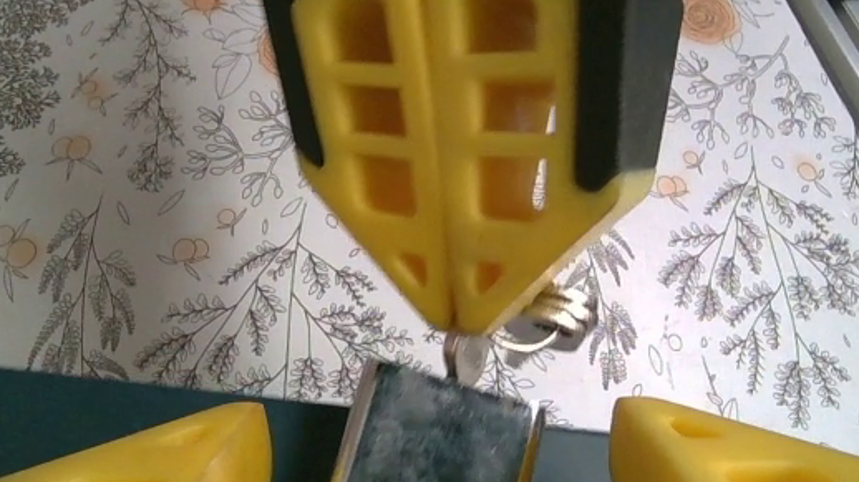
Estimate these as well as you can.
The hand-frame displacement from the fingertips to the padlock is 2 mm to the left, 6 mm down and 4 mm back.
